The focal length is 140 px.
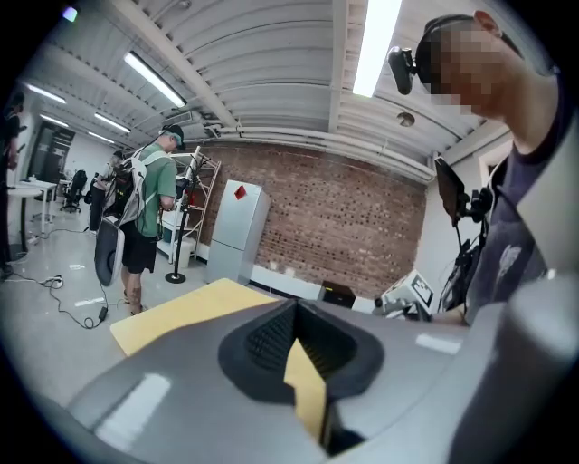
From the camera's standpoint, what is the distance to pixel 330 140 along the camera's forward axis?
69.87 inches

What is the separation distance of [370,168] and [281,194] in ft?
5.12

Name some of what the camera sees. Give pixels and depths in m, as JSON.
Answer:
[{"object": "table", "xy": [176, 314], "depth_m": 0.335}]

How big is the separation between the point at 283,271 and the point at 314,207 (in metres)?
1.15

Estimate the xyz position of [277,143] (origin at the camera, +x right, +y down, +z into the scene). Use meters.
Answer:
(-0.296, -1.612, 2.193)

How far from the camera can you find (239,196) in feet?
5.41

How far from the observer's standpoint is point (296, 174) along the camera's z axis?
216.9 cm

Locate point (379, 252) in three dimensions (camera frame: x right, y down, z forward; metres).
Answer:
(1.359, 0.303, 1.954)

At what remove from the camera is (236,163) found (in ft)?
7.68

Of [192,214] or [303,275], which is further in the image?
[192,214]

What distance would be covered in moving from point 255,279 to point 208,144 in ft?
10.09

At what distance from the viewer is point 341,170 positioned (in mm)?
2061

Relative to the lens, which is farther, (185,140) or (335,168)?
(185,140)

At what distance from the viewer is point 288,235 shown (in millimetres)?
2172

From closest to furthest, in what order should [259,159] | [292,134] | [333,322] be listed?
[333,322] < [292,134] < [259,159]

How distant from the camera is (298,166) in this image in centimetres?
216.7

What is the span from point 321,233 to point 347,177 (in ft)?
3.34

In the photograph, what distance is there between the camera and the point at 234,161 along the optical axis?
2349mm
